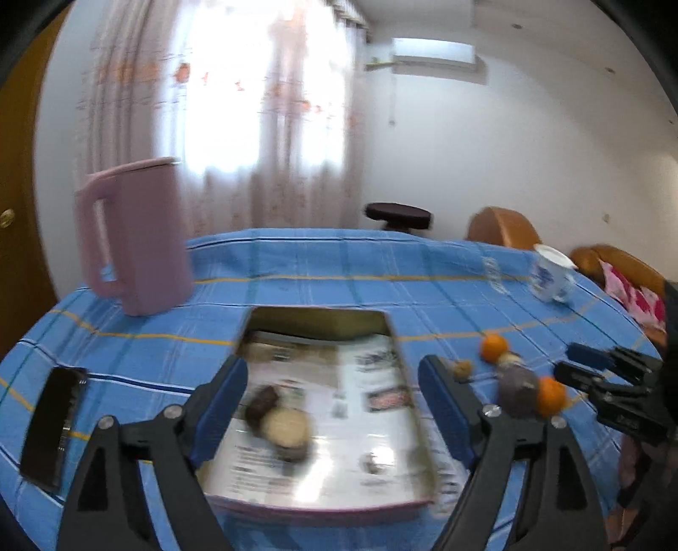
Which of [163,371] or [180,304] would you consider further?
[180,304]

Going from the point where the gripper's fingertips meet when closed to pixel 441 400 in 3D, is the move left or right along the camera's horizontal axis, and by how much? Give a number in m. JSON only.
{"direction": "right", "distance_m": 0.041}

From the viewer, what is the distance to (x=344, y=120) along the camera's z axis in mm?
1896

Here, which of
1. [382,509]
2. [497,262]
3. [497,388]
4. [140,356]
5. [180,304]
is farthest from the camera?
[497,262]

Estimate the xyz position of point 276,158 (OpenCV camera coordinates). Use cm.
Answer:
(-30.2, -72.5, 127.8)

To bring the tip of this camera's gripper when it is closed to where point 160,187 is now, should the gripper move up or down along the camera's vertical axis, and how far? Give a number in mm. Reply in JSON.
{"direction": "up", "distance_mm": 168}

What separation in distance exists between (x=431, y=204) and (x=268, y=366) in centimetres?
254.8

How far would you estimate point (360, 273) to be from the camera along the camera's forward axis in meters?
0.438

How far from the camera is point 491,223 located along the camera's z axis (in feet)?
4.606

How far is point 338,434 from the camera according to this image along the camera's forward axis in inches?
7.29

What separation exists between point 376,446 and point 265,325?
17.1 cm

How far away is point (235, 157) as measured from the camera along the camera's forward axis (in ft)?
3.619

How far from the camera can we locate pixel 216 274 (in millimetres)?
413

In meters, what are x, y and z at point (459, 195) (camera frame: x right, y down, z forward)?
(1.256, -0.932, 2.213)

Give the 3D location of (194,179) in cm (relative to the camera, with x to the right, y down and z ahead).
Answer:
(-58.9, -47.4, 93.1)

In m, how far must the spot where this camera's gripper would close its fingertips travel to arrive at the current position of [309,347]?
0.152

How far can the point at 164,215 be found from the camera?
28.5 centimetres

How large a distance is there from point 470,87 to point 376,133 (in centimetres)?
115.3

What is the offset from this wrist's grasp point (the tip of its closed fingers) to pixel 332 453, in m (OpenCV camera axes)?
(0.000, 0.090, 0.038)

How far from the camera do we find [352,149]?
2154 mm

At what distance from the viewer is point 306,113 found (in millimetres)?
1454

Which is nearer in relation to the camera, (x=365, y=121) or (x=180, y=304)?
(x=180, y=304)

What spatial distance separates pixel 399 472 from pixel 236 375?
0.144 metres

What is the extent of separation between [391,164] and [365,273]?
7.699ft

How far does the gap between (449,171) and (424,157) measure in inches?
11.05

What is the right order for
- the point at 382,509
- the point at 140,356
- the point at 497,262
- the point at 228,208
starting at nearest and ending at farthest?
1. the point at 382,509
2. the point at 140,356
3. the point at 497,262
4. the point at 228,208

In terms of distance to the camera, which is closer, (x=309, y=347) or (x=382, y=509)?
(x=382, y=509)
